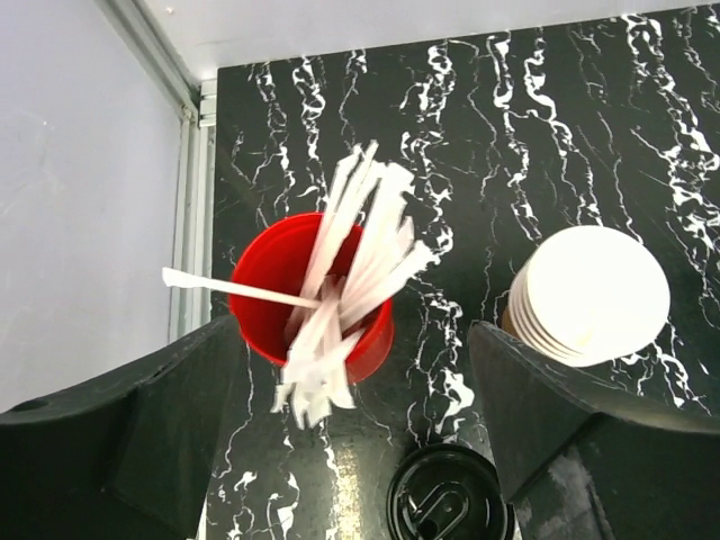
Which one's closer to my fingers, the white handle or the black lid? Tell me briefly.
Nearer: the white handle
